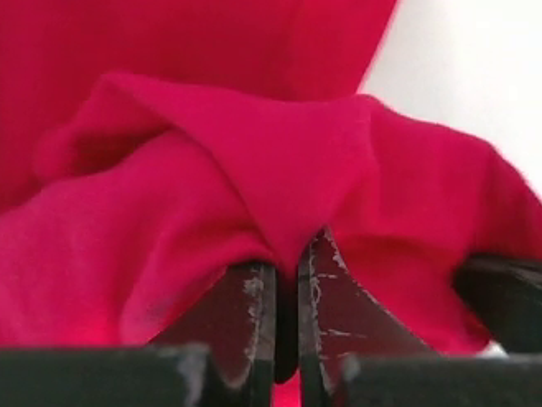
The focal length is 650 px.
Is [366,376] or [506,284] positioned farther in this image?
[506,284]

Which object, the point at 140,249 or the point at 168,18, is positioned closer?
the point at 140,249

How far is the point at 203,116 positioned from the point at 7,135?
0.409 feet

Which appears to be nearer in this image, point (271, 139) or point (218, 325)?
point (218, 325)

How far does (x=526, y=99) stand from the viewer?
34.3 cm

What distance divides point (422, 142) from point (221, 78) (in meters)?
0.118

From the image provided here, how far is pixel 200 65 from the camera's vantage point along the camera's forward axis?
25.6cm

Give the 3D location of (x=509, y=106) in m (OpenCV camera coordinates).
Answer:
(0.129, -0.052, 0.339)

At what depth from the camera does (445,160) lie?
0.549 ft

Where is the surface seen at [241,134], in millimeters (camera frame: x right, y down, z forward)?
(-6, -15, 140)

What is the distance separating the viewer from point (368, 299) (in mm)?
97

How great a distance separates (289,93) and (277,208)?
0.154 metres

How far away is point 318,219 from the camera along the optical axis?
131 millimetres

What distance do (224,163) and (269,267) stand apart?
2.8 cm

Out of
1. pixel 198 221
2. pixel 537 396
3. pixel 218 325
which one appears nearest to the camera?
pixel 537 396

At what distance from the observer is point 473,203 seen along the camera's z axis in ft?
0.566

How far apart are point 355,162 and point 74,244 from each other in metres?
0.065

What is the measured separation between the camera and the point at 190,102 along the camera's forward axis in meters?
0.151

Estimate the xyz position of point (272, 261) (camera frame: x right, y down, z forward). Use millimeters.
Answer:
(0, 10, 116)

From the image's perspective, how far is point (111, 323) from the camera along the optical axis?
0.134 m

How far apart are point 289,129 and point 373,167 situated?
0.073ft

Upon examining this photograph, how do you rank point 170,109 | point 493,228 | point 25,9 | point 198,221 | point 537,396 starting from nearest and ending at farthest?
1. point 537,396
2. point 198,221
3. point 170,109
4. point 493,228
5. point 25,9

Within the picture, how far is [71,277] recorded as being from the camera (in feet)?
0.469
